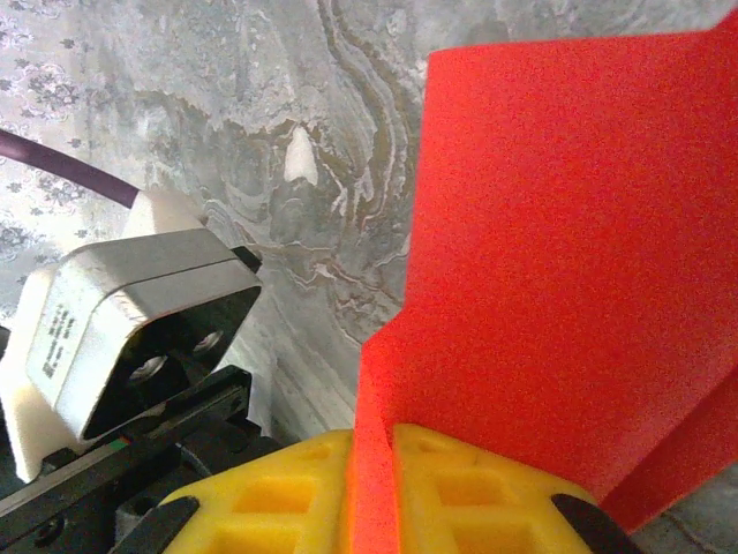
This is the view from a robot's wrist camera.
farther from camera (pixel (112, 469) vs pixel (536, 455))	pixel (112, 469)
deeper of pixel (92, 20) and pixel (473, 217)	pixel (92, 20)
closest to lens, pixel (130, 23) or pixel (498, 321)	pixel (498, 321)
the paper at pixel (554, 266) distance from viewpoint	6.4cm
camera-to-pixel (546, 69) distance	6.6cm
